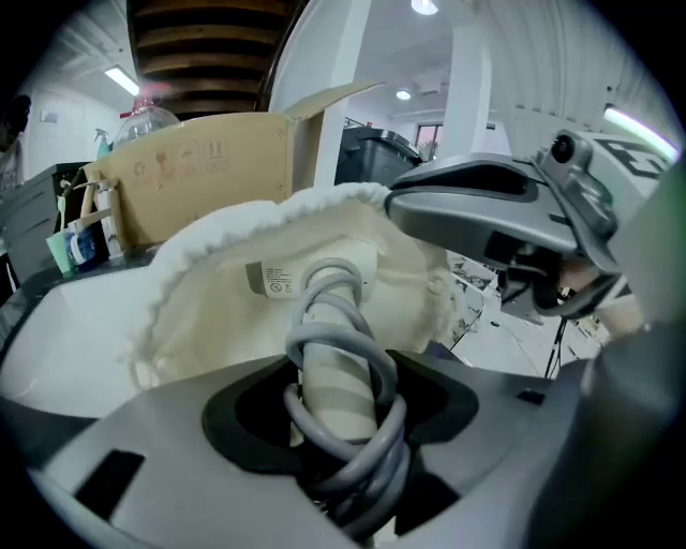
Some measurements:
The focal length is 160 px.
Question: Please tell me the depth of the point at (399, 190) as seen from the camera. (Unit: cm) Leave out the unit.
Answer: 9.2

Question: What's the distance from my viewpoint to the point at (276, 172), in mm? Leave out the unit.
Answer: 330

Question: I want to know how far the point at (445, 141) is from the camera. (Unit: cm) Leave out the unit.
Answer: 81.7

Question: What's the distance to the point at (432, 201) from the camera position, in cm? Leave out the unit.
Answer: 7.4

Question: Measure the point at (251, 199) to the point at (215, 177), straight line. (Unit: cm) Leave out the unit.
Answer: 9.8

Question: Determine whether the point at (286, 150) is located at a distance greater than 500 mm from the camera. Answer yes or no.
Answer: no

